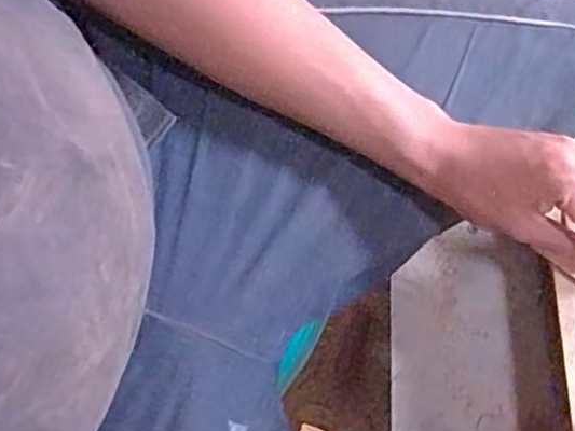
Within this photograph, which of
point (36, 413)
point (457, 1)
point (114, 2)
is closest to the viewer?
point (36, 413)

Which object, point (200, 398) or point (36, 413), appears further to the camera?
point (200, 398)

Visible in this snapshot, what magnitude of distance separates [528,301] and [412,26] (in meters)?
0.227

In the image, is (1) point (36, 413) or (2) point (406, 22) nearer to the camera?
(1) point (36, 413)

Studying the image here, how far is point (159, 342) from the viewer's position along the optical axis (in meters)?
0.425

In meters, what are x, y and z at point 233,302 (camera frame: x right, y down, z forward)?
(-0.030, 0.052, 0.439)

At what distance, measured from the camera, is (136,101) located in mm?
434

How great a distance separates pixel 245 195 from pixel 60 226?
149 millimetres

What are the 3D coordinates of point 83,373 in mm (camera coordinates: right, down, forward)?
(-87, 69, 337)

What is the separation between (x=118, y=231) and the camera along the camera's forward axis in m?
0.345

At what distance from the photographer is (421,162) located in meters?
0.429

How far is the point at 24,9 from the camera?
387 millimetres

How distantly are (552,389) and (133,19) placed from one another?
1.257 ft

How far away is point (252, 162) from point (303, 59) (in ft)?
0.242

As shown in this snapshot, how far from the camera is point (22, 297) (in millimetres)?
305

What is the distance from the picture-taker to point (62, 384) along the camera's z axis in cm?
32.8

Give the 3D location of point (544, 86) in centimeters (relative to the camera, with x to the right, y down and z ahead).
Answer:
(18.8, -9.5, 48.8)

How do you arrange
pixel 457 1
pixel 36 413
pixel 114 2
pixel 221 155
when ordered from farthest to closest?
pixel 457 1
pixel 221 155
pixel 114 2
pixel 36 413

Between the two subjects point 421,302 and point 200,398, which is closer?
point 200,398

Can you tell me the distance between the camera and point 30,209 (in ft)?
1.008

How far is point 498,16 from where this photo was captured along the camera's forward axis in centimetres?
48.7

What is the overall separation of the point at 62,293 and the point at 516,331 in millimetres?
338
